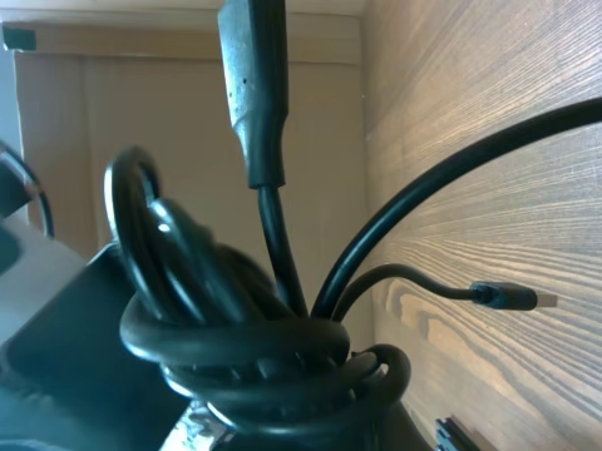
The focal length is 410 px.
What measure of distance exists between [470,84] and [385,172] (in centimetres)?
34.8

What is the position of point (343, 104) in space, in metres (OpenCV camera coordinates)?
(0.097, -0.273, 0.911)

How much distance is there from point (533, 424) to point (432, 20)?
48.2 centimetres

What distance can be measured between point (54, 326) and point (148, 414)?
4.8 centimetres

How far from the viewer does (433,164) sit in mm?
539

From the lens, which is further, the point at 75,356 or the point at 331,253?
the point at 331,253

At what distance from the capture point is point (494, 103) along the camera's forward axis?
0.381 metres

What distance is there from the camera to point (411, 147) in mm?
615

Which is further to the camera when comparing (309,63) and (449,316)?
(309,63)

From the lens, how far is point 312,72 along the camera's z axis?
35.62 inches

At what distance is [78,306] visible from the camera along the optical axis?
15.6 cm

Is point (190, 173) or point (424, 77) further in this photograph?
point (190, 173)

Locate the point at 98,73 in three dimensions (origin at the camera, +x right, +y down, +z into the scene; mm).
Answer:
(-424, -322, 888)

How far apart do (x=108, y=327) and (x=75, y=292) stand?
0.018 meters

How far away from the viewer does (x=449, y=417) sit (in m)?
0.520

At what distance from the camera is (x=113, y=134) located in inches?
35.11

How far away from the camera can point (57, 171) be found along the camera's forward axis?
89.3 cm
